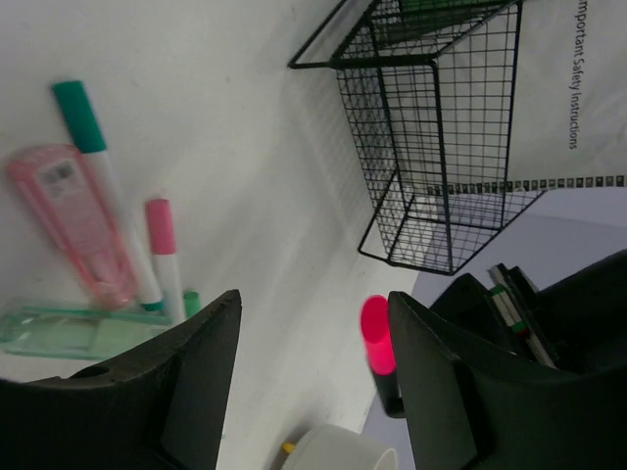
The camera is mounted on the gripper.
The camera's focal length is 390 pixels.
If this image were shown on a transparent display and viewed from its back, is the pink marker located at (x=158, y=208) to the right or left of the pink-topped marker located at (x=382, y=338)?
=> right
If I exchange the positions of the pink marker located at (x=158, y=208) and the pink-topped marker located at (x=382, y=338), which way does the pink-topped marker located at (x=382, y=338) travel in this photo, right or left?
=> left
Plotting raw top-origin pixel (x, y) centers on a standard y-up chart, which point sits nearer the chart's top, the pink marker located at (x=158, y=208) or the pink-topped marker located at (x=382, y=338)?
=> the pink-topped marker
